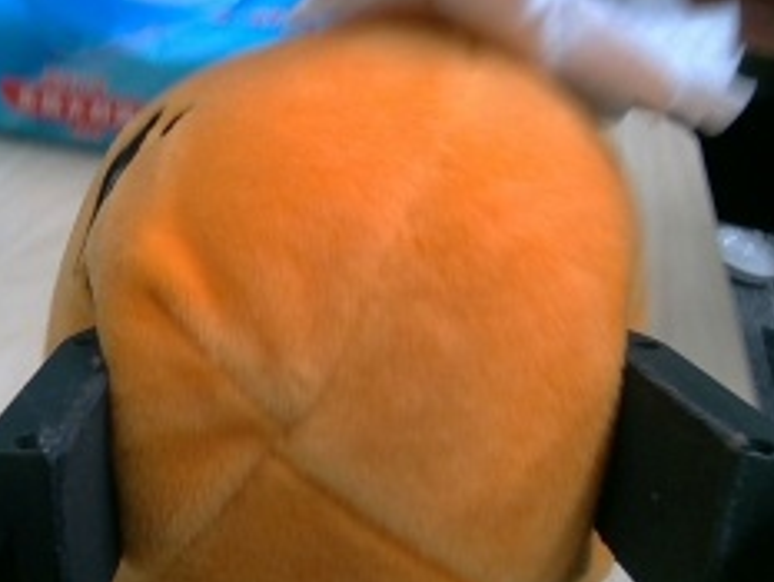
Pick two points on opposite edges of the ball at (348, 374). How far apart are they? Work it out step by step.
True span ≈ 5.9 cm
Edge pixels: (114, 423), (627, 316)
Span in pixels = sqrt((627 - 114)^2 + (423 - 316)^2) = 524 px
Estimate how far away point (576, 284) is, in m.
0.076
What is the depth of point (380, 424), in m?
0.073
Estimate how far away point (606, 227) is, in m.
0.086
